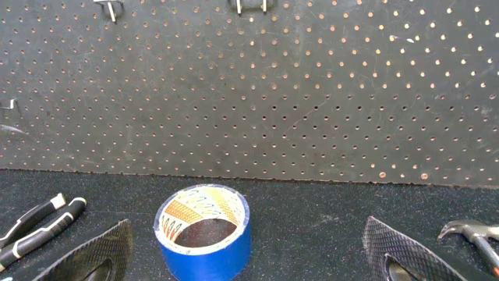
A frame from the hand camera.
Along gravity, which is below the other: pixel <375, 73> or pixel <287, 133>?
Pixel <287, 133>.
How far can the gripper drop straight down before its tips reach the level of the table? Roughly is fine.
16 centimeters.
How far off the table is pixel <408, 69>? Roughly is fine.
15 centimeters.
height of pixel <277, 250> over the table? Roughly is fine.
0 centimeters.
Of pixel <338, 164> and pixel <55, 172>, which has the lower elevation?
Pixel <55, 172>.
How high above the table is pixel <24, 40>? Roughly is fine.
20 centimeters.
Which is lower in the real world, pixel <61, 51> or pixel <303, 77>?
Pixel <303, 77>.
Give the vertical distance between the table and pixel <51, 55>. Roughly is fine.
18 centimeters.
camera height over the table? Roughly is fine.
23 centimeters.
